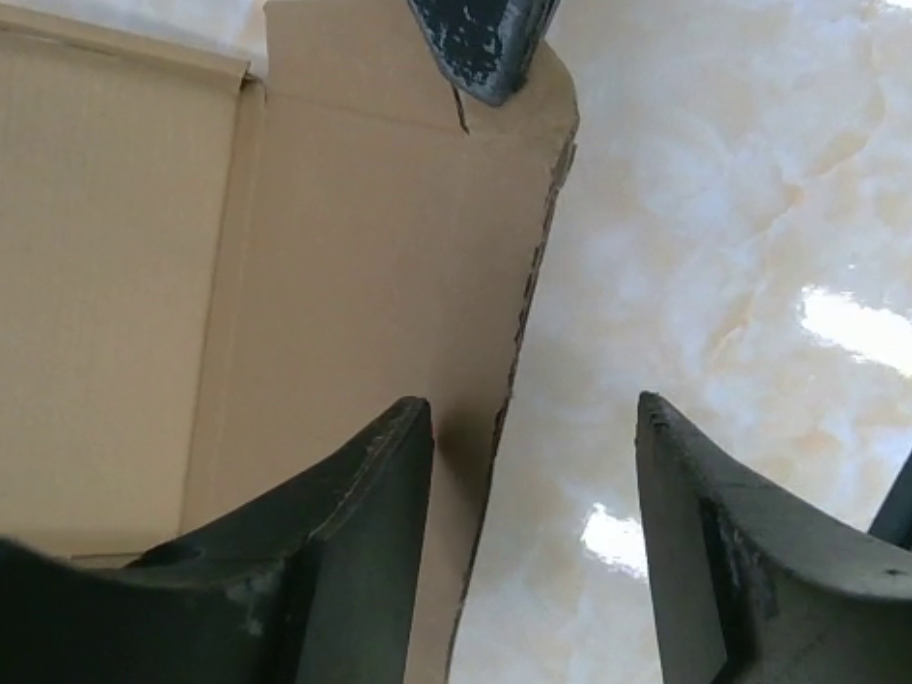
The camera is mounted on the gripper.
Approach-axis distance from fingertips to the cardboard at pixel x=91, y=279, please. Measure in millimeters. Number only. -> 99
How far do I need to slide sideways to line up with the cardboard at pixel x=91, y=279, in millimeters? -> left 156
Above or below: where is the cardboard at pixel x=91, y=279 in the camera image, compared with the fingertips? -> above
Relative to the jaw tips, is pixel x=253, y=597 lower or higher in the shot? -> lower
